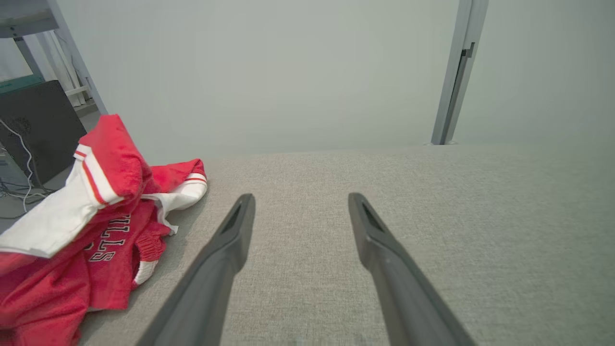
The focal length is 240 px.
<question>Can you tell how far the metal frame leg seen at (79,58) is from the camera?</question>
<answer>~59.0 cm.</answer>
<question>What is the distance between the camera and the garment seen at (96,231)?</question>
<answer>~20.0 cm.</answer>
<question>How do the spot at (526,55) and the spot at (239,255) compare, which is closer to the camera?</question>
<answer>The spot at (239,255).</answer>
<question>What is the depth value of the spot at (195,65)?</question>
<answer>~58.5 cm.</answer>
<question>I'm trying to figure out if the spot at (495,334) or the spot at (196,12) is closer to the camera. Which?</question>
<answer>The spot at (495,334).</answer>
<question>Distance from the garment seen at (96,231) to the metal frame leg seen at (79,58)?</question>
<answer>~65.9 cm.</answer>
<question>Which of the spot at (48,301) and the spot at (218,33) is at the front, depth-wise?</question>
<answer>The spot at (48,301).</answer>
